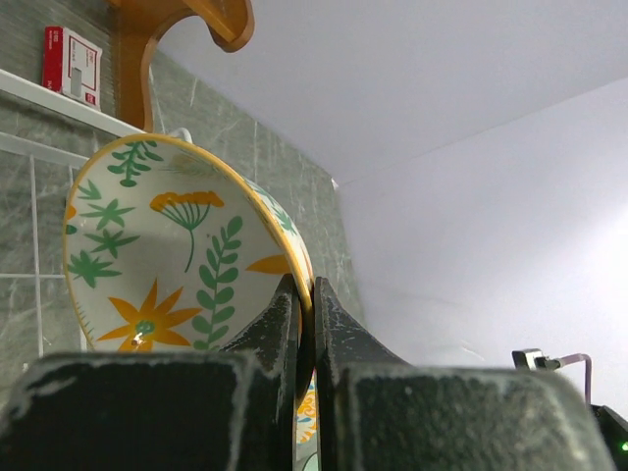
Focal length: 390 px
55 centimeters: is the surface at 367,187 farther than that from the camera? Answer yes or no. Answer: yes
quick q: the surface at 37,409 under 5 centimeters from the cam? Answer yes or no. Answer: yes
Tell me how far into the scene the surface at 107,236 sits, measured from the camera. [cm] Answer: 17.6
Is it the surface at 371,214 or the surface at 370,101 that's farther from the camera? Answer: surface at 371,214
How far is the surface at 367,187 located from the surface at 37,409? [cm] Answer: 97.6
Depth-wise, which is further back, the surface at 575,103 or the surface at 23,328? Answer: surface at 575,103
